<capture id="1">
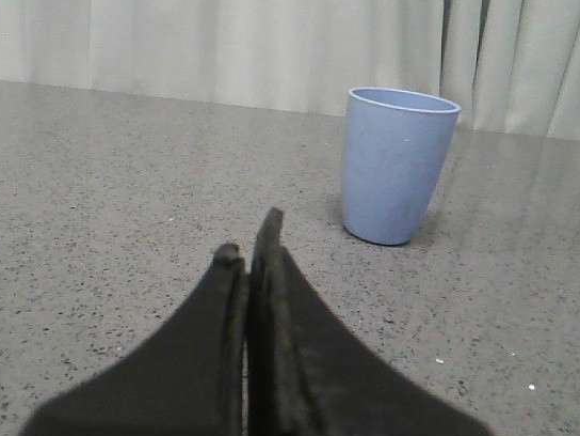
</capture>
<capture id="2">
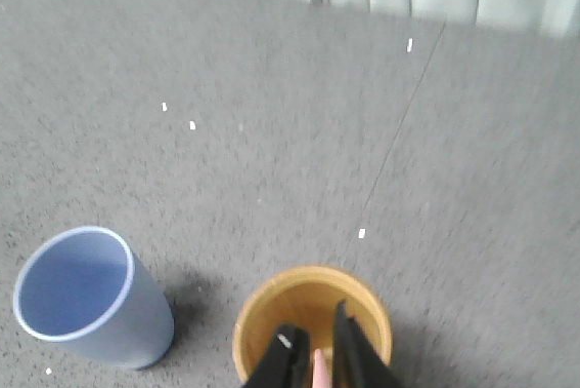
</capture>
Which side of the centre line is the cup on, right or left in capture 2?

left

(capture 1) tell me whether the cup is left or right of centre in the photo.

right

